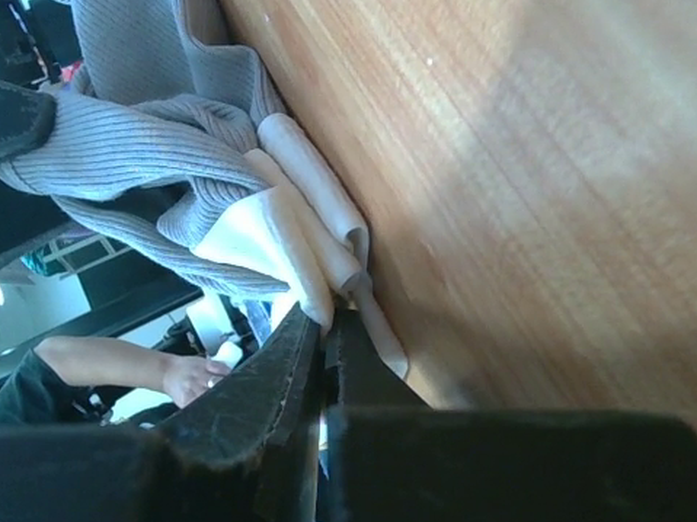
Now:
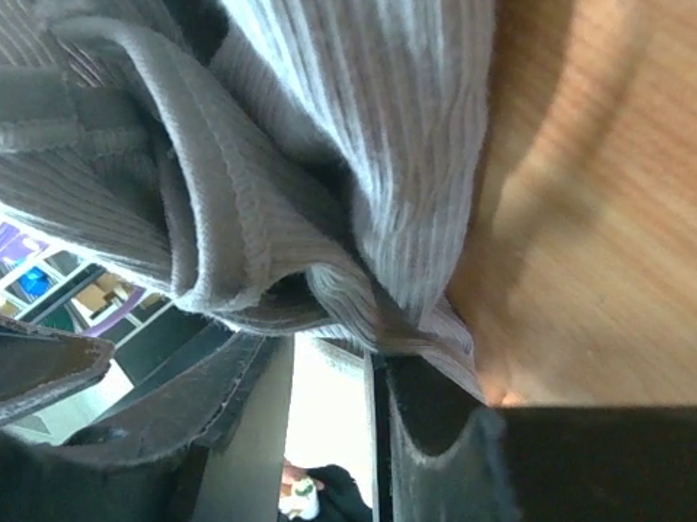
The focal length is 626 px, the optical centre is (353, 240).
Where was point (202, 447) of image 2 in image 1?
on the gripper
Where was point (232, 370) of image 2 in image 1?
on the gripper
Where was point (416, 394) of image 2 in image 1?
on the gripper
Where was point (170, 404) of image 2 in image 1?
on the gripper
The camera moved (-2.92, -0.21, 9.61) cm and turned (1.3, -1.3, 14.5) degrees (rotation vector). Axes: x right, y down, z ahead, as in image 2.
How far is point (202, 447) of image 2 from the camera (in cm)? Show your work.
Same point in image 1: it moves with the camera, so can't triangulate
Depth by eye ≈ 7.3 cm
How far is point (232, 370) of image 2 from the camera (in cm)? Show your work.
Same point in image 1: it moves with the camera, so can't triangulate
Depth by eye ≈ 10.0 cm
